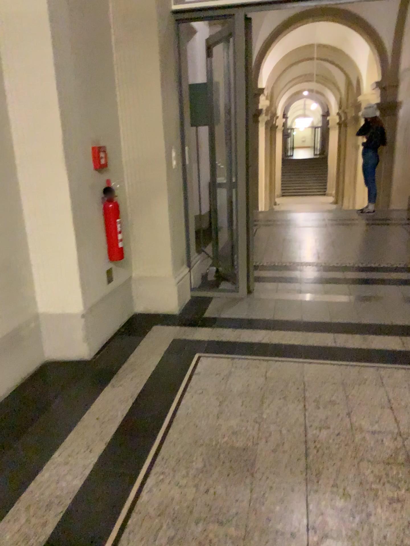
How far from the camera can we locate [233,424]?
81.1 inches

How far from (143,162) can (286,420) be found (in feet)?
6.72

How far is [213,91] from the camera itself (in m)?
4.36

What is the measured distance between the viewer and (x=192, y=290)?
13.1ft

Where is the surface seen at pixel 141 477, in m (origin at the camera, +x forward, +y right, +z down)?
(1.74, -0.24, 0.81)

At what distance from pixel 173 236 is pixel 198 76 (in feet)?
5.59

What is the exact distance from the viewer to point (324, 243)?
496 centimetres

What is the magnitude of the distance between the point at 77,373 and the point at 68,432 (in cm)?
58

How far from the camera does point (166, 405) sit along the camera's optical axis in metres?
2.23

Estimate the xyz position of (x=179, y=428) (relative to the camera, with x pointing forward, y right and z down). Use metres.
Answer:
(2.05, -0.11, 0.73)

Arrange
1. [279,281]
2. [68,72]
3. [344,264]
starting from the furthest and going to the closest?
[344,264] > [279,281] > [68,72]

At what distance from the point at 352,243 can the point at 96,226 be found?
120 inches

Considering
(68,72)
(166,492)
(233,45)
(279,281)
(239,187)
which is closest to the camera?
(166,492)

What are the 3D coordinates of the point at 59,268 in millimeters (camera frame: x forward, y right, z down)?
(2646, -846, 10)

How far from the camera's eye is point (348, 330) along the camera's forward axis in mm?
3021

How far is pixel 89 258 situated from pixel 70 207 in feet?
1.23

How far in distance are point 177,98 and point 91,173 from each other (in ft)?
3.38

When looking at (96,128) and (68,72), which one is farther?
(96,128)

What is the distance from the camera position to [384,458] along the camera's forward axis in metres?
1.81

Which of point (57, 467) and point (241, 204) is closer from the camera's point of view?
point (57, 467)

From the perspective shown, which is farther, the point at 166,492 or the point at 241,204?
the point at 241,204

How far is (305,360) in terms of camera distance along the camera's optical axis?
2.64 m

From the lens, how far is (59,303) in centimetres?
270
